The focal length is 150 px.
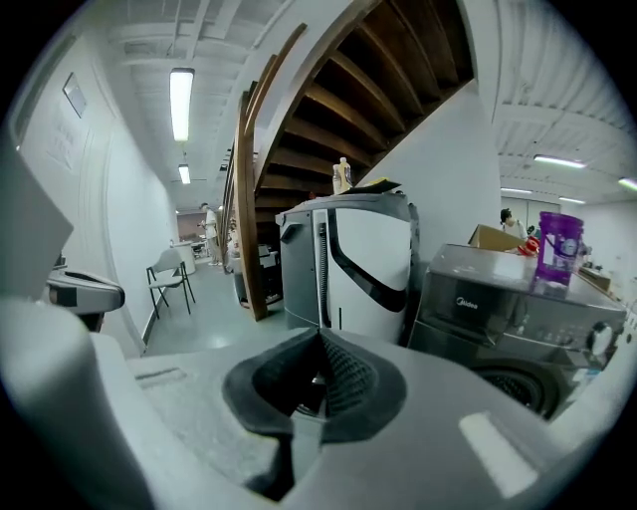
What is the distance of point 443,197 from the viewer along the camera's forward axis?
116.8 cm

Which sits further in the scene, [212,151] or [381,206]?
[212,151]

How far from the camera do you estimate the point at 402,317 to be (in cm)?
61.5

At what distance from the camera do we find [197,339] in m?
1.09

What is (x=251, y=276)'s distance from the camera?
52.76 inches

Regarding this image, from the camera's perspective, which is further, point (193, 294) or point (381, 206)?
point (193, 294)

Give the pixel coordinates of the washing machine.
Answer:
(498, 309)

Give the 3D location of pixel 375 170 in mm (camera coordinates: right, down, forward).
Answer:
(654, -998, 1587)

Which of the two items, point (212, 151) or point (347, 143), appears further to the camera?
point (212, 151)

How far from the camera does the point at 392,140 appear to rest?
4.393 ft

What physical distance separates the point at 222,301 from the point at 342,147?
7.649ft

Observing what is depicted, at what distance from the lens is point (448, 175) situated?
1.09m

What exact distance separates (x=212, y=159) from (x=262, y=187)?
2435 millimetres

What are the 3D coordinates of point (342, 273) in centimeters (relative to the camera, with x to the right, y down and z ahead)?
(9.1, 7.5, 60.1)

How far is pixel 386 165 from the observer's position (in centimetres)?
148.3

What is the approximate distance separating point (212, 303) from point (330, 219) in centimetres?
205.7

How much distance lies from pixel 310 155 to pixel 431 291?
56.41 inches

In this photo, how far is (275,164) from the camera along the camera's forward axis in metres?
1.10
